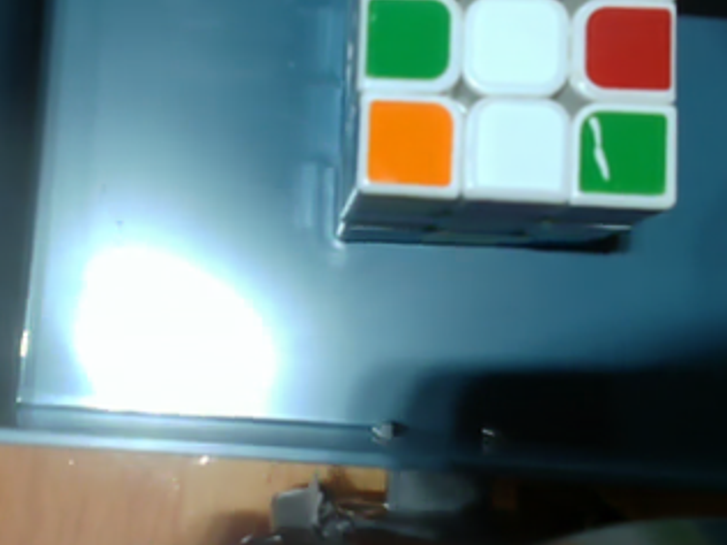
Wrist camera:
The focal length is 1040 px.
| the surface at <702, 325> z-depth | 0.252 m |
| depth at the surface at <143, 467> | 0.238 m |
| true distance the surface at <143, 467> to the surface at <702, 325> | 0.134 m |
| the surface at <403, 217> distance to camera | 0.218 m |
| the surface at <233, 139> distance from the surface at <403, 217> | 0.053 m |
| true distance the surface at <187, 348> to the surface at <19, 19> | 0.085 m |
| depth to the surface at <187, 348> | 0.242 m |
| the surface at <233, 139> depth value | 0.248 m |
